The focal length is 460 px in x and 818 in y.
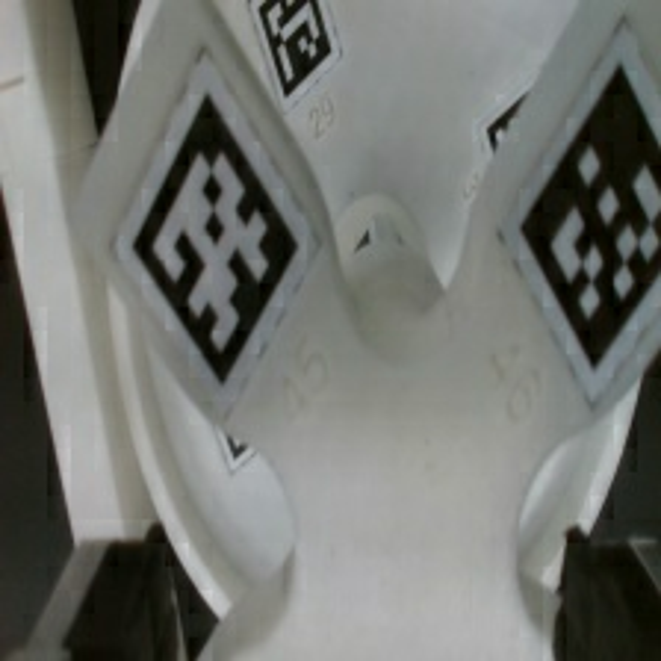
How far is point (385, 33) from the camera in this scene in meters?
0.172

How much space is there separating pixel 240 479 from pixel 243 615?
0.116m

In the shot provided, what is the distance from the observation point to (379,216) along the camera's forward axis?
0.172 metres

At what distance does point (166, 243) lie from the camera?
0.078 meters

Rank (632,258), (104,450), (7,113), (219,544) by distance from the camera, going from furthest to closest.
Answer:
1. (219,544)
2. (104,450)
3. (7,113)
4. (632,258)

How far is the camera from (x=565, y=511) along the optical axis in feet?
0.634

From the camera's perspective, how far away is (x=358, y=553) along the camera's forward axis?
86mm

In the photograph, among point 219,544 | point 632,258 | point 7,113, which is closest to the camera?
point 632,258

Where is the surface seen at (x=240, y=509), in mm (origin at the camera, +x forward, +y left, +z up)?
(206, 42, -46)

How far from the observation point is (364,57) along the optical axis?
17.4 cm

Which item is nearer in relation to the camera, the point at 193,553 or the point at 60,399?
the point at 60,399

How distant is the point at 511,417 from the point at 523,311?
0.035ft

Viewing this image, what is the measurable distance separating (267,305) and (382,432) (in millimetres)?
24

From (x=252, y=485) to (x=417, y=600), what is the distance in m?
0.128

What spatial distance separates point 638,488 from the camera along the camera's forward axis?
202 millimetres

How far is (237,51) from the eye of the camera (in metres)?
0.073

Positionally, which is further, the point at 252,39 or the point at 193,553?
the point at 193,553

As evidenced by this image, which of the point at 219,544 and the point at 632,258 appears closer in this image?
the point at 632,258

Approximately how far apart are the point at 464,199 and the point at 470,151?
10mm

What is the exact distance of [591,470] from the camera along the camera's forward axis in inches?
7.34

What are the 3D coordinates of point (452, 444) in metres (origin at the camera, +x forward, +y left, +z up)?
(0.082, -0.021, -0.012)

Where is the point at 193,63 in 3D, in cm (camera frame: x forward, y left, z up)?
(7.2, 2.2, 2.3)
